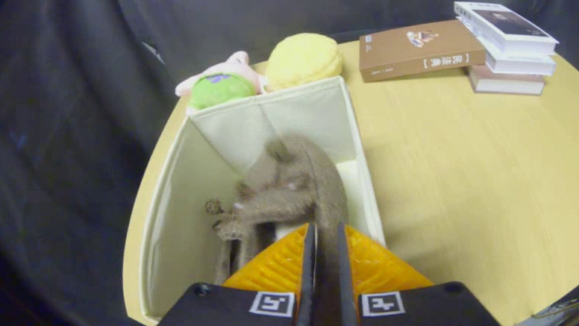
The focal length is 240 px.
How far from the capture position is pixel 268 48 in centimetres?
71.2

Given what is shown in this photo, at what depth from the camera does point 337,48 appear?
425mm

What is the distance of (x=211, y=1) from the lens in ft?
1.865

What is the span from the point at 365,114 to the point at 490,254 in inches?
13.34

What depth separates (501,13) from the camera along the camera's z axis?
0.313 m

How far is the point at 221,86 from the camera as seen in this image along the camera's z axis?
462mm

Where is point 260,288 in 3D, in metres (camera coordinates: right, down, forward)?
(-0.014, 0.060, 0.089)

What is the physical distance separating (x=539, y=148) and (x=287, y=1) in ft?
2.473

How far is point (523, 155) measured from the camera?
0.253 metres

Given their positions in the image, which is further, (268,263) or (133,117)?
(133,117)

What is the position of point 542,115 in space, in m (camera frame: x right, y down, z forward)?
(0.460, -0.083, 0.258)

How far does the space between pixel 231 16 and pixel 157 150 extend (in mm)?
502

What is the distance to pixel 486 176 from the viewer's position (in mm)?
273

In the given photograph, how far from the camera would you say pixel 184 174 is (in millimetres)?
265

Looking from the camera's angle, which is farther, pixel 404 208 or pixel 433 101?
pixel 433 101

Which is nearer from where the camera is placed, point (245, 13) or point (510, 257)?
point (510, 257)

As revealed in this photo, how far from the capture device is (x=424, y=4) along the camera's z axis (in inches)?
19.98

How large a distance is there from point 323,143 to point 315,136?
0.018 metres

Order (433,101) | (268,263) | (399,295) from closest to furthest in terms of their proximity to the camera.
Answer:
(399,295) < (268,263) < (433,101)

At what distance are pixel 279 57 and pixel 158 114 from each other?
0.644 metres

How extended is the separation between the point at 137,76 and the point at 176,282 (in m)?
0.822

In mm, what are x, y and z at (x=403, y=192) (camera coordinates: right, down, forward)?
(158, 51, 319)

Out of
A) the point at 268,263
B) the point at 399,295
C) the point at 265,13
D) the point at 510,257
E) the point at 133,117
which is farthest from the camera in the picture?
the point at 133,117
